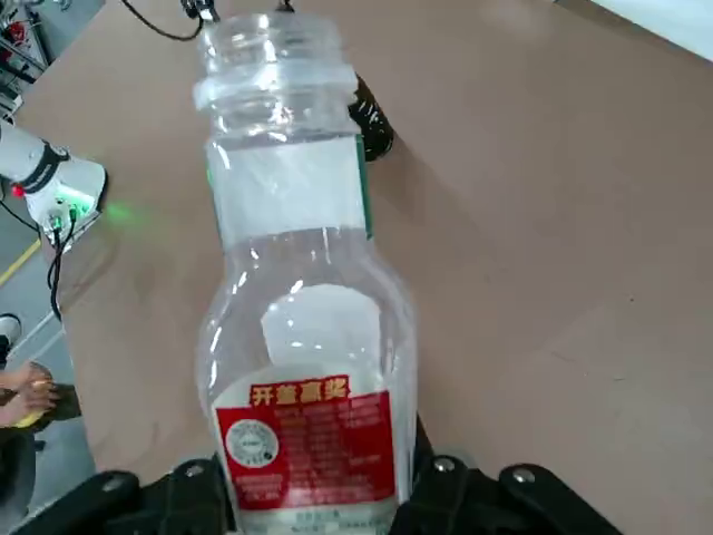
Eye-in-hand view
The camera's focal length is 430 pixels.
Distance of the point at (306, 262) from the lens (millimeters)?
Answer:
106
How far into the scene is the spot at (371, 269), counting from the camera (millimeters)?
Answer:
111
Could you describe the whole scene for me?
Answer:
A clear plastic bottle with a red and white label is held upright between black gripper fingers above a plain brown surface. At the left edge there is a white piece of robotic equipment with black cables and a green glow, and part of a person's hands can be seen below it. A dark object is partly hidden behind the bottle's neck.
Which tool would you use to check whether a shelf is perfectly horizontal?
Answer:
A spirit level.
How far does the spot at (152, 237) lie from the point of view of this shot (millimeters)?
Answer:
942
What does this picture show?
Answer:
It shows a clear plastic bottle with a red label in front of a black gripper, over a brown tabletop.
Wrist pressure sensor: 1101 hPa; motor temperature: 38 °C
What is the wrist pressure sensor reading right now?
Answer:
The wrist pressure sensor reads 1101 hPa.
